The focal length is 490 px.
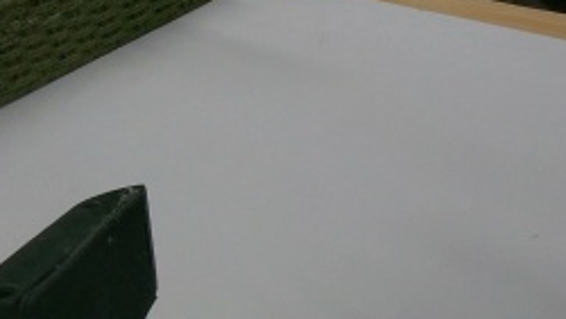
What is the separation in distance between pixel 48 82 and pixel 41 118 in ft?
0.180

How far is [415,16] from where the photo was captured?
45.6 centimetres

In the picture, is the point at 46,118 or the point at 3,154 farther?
the point at 46,118

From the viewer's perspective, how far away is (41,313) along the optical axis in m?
0.065

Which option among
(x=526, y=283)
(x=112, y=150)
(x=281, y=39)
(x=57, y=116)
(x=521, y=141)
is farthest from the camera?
(x=281, y=39)

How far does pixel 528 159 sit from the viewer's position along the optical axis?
28.9 centimetres

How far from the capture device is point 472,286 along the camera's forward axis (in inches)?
8.97

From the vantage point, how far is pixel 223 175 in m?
0.321

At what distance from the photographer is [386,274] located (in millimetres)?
242

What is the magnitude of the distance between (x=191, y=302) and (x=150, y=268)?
164 millimetres

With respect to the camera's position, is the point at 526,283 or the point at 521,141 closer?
the point at 526,283

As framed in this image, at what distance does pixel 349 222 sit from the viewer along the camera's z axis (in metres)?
0.272

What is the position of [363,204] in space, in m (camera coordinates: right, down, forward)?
(0.047, 0.026, 0.282)

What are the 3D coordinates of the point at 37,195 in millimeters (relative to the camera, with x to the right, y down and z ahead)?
(-157, 24, 332)

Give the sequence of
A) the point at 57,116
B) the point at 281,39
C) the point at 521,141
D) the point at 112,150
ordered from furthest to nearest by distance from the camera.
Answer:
the point at 281,39, the point at 57,116, the point at 112,150, the point at 521,141

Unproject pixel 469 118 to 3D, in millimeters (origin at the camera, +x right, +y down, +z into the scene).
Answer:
(128, -28, 328)

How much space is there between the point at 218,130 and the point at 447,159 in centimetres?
16.1

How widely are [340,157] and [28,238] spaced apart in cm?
19.3

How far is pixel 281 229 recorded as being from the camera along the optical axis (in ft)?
0.906

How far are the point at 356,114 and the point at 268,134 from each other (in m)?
0.065

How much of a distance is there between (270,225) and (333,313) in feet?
0.228

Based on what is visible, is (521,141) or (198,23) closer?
(521,141)

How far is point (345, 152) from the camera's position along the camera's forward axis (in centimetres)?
32.1
